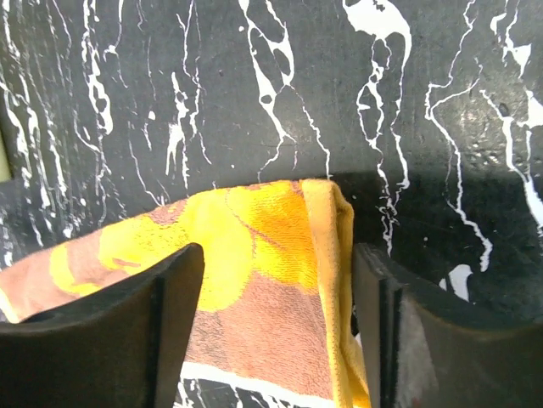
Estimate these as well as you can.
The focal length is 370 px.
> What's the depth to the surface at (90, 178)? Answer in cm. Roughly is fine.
32 cm
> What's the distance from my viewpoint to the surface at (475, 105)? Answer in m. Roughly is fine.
0.13 m
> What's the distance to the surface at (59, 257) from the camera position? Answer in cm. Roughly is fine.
33 cm
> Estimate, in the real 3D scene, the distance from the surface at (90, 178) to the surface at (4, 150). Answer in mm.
177 mm
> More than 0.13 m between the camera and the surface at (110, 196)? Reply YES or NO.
YES
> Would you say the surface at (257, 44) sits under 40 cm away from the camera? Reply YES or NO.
YES
